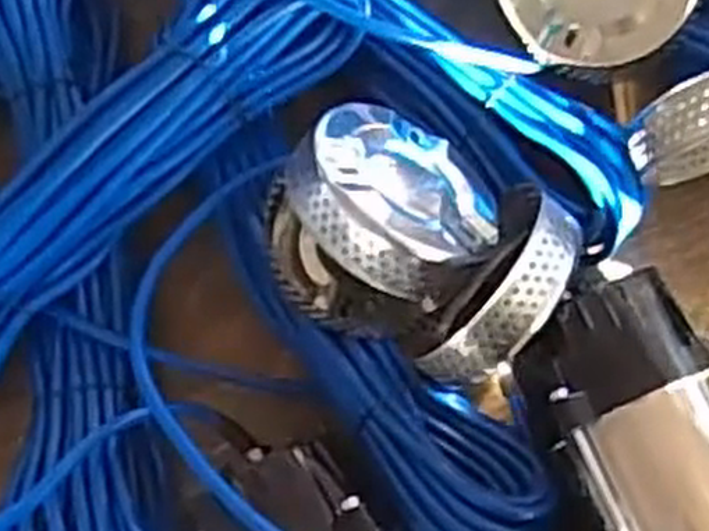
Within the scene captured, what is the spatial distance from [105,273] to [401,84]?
0.188 m

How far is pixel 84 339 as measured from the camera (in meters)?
0.599

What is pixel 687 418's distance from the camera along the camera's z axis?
49.1 centimetres

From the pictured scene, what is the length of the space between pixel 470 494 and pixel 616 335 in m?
0.107

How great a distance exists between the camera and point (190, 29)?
0.588 meters

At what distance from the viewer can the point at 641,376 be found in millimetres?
489

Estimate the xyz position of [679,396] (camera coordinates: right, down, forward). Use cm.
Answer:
(15.0, 6.1, 49.7)

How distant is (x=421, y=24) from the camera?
0.619 m

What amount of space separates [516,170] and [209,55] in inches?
6.59

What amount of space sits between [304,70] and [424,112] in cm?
6.8

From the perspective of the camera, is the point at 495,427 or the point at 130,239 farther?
the point at 130,239

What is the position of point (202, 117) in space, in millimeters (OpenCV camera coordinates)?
(-76, -75, 589)

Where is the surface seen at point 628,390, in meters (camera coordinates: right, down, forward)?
(0.124, 0.057, 0.489)

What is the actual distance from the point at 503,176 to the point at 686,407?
0.169 metres

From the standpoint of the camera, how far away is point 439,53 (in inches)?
23.96

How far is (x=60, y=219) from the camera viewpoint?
589 millimetres

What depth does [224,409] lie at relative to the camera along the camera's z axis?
1.925ft

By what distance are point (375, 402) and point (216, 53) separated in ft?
0.632

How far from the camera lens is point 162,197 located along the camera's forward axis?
607mm
